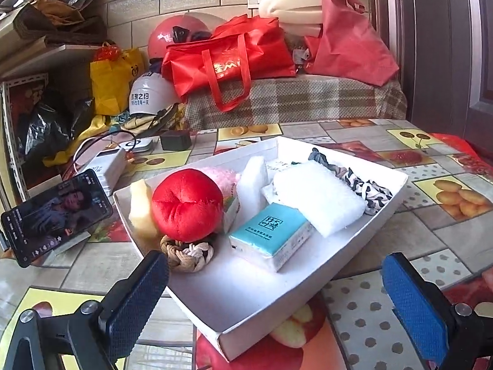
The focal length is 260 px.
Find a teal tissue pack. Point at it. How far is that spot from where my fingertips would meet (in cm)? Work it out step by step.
Where the fingertips would meet: pixel (275, 251), depth ≈ 13.1 cm
Teal tissue pack: pixel (268, 240), depth ≈ 22.0 cm
Forward = object depth - fingertip depth = 22.0 - 13.1 = 8.9 cm
Right of the fingertips ≈ -0.6 cm
Down from the fingertips ≈ 1.4 cm
Total distance = √(forward² + right² + down²) = √(8.9² + (-0.6)² + 1.4²) = 9.0 cm
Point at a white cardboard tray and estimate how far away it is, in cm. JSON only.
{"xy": [236, 302], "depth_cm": 19.2}
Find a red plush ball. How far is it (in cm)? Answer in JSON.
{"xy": [187, 204], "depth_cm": 21.2}
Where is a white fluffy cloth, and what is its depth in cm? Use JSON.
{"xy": [307, 187], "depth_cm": 25.1}
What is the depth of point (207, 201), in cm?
21.6
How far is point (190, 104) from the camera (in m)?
0.755
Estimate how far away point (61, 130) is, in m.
0.694
